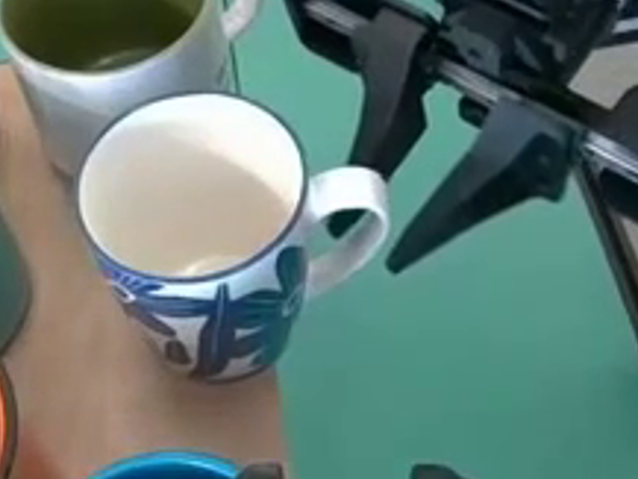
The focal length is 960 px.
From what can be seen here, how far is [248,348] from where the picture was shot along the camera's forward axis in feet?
1.222

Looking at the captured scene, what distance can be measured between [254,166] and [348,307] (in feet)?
0.848

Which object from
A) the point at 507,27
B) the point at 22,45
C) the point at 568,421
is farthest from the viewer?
the point at 568,421

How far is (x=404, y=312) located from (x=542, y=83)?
0.811 feet

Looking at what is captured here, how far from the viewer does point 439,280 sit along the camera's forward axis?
23.76 inches

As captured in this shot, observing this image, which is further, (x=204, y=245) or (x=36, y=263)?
(x=36, y=263)

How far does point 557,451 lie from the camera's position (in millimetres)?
541

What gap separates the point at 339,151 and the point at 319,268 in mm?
288

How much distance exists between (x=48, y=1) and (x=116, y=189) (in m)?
0.154

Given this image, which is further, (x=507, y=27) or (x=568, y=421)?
(x=568, y=421)

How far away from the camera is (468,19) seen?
37.1 centimetres

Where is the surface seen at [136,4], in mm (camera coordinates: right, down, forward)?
(-90, -115, 477)

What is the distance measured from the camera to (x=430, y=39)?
38.3 cm

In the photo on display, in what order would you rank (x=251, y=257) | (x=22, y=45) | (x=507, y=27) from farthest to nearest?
(x=22, y=45)
(x=507, y=27)
(x=251, y=257)

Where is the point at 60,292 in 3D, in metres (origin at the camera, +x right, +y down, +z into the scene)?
(-0.122, 0.025, 0.442)

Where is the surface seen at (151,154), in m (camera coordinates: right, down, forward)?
(-0.062, -0.031, 0.350)

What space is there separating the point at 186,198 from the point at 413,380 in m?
0.261

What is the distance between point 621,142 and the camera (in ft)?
1.152

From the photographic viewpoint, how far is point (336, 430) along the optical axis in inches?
21.68

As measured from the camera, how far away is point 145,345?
425 millimetres

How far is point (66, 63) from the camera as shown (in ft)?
1.562

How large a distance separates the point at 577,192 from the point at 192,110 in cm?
35.5
